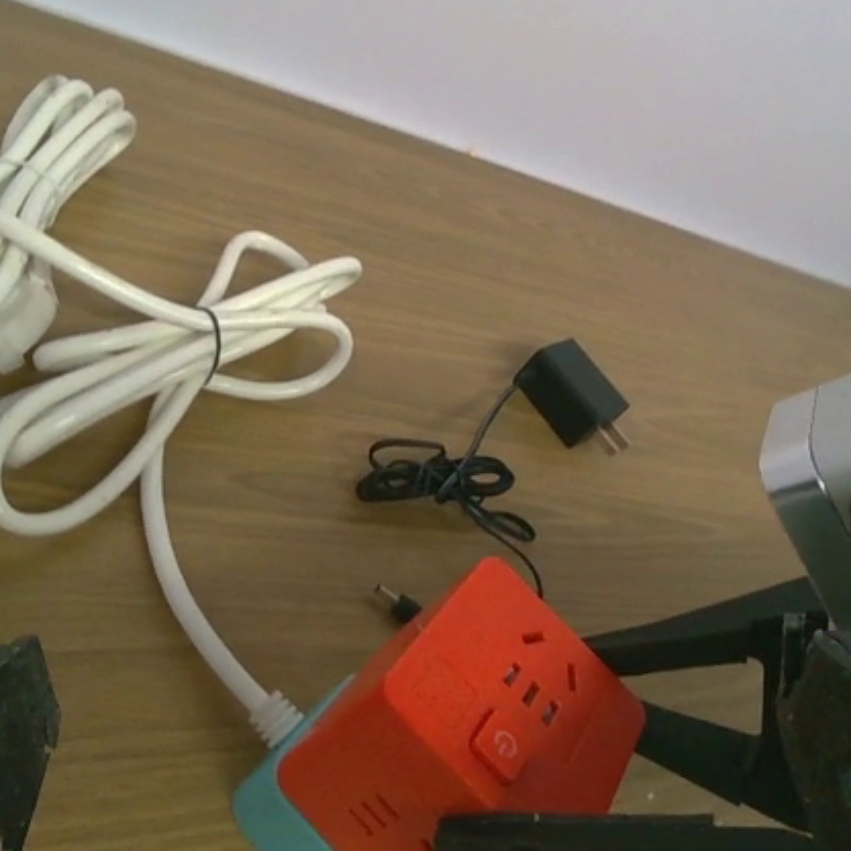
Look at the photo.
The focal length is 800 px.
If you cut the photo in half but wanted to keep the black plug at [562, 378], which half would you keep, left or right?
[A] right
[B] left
A
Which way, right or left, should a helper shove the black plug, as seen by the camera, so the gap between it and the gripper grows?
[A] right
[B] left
A
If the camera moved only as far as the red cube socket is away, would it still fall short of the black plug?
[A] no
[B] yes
B
